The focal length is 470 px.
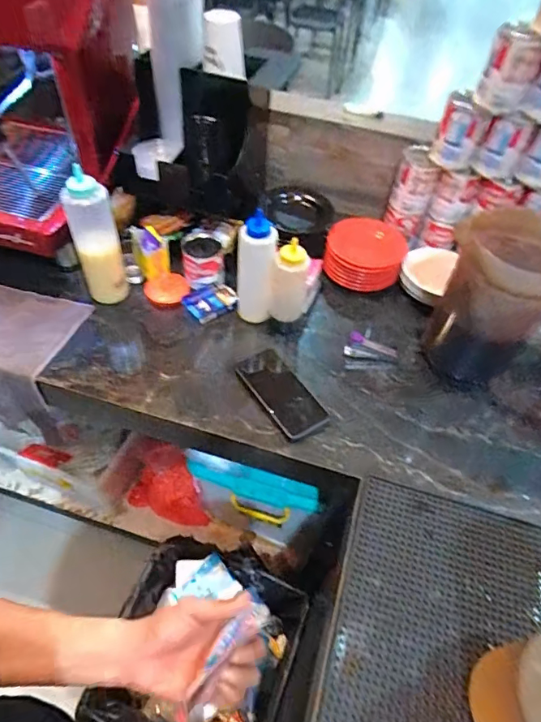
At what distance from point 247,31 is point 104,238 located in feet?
4.55

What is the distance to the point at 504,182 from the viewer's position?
0.83 metres

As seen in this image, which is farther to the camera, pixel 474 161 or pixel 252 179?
pixel 252 179

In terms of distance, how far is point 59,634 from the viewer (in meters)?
0.42

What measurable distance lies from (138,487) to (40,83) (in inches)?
38.64

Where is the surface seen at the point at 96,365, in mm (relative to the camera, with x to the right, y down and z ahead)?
(-290, 8, 774)

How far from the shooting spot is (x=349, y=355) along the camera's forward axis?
0.82 meters

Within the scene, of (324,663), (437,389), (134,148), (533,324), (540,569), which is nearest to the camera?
(324,663)

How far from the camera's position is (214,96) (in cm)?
87.0

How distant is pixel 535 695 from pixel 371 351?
0.53 meters

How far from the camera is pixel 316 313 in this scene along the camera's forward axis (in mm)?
872

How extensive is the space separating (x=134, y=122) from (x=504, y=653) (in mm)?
1055

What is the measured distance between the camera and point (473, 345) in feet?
2.46

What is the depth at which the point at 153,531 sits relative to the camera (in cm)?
128.0

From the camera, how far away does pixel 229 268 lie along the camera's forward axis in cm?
93.5

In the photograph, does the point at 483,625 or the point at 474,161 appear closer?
the point at 483,625

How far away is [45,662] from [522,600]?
537 millimetres

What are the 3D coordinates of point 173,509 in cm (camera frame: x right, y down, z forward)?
(-26.5, 40.6, 125.6)

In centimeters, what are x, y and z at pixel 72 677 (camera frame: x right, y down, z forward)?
(-18.0, 28.9, 41.1)

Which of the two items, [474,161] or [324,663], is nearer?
[324,663]

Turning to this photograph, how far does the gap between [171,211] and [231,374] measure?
0.39 metres

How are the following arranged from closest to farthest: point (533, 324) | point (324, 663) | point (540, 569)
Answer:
point (324, 663), point (540, 569), point (533, 324)

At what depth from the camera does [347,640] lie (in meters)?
0.53
